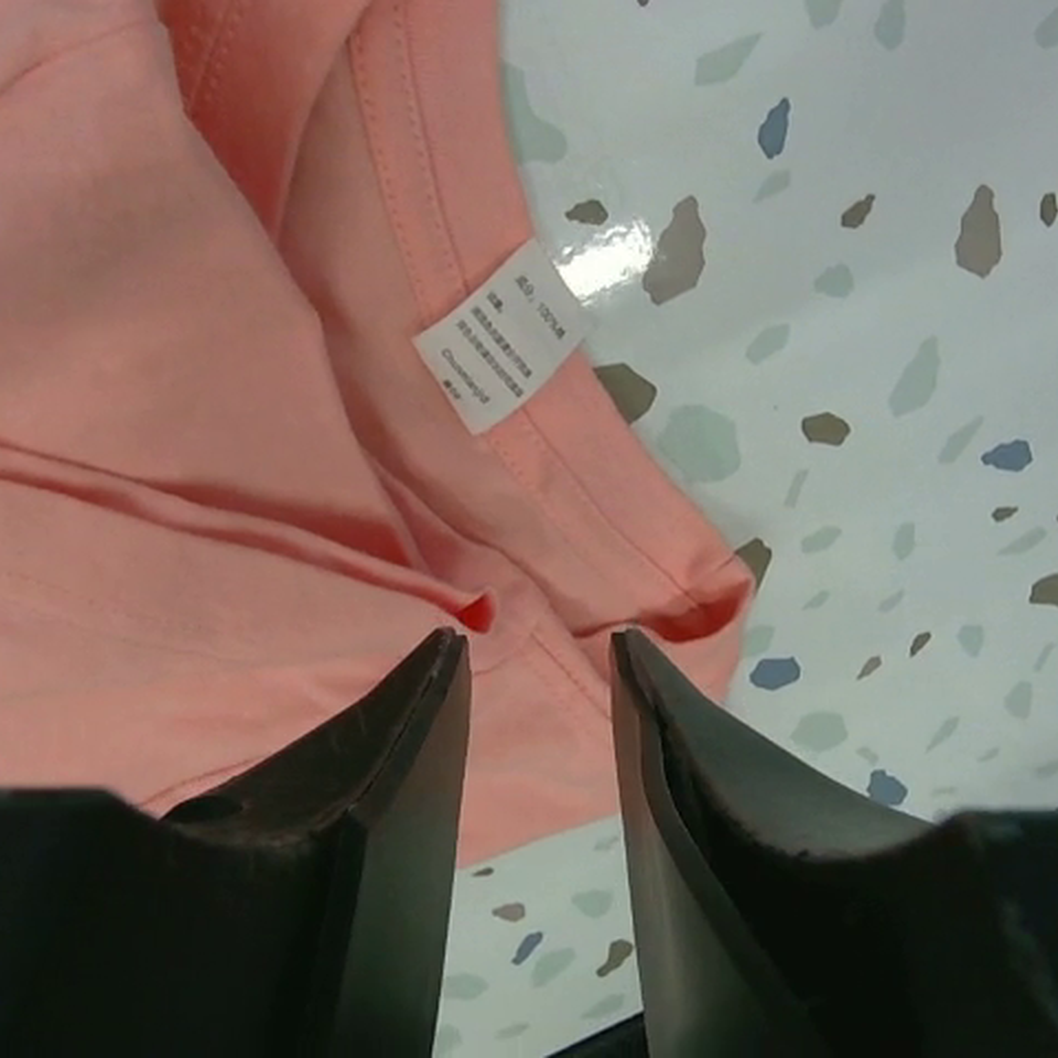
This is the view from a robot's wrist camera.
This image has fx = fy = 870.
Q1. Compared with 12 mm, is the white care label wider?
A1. yes

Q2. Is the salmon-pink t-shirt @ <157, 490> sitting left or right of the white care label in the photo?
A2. left

